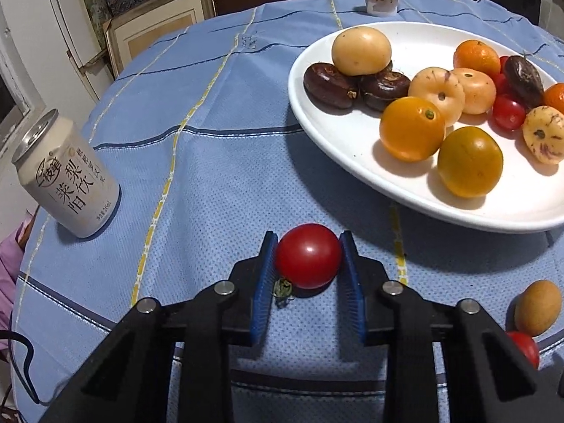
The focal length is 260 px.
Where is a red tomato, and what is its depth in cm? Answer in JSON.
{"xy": [308, 255], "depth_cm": 10.3}
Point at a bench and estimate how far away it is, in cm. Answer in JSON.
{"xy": [210, 168], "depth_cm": 17.2}
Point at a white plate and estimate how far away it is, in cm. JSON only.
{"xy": [522, 210], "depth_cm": 11.2}
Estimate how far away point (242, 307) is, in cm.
7.2
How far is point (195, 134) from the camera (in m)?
0.197
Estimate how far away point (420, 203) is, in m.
0.095
